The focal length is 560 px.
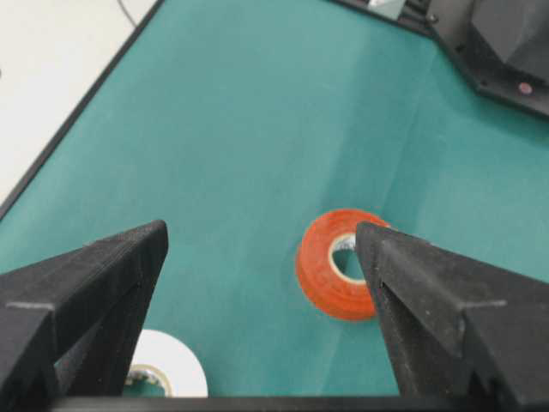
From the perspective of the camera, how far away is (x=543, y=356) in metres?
0.08

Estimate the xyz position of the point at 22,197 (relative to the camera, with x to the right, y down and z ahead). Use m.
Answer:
(-0.159, -0.010, 0.356)

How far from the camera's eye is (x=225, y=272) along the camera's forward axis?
358 mm

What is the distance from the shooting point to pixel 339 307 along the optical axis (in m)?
0.34

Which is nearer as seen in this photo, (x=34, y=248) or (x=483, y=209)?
(x=34, y=248)

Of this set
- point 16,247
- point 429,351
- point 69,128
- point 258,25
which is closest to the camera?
point 429,351

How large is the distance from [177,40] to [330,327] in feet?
0.83

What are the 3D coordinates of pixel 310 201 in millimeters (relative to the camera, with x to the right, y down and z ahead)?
(28, -9, 393)

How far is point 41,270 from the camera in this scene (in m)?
0.11

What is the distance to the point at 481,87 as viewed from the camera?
0.44 metres

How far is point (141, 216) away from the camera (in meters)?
0.36

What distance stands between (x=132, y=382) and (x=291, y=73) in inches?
10.32

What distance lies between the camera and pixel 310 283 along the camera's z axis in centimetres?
34.4

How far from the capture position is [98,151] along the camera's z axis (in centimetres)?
38.2

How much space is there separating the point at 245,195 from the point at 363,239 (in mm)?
243

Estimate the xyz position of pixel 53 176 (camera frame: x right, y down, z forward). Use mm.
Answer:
(-143, -25, 367)

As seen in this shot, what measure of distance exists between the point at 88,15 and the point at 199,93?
4.29 inches

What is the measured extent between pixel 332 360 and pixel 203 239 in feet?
0.37

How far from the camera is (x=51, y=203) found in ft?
1.18

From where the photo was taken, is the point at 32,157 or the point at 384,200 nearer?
the point at 32,157

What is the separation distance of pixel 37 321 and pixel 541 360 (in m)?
0.07

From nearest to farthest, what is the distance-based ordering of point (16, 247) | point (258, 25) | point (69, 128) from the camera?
point (16, 247) < point (69, 128) < point (258, 25)

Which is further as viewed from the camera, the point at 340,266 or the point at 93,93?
the point at 93,93
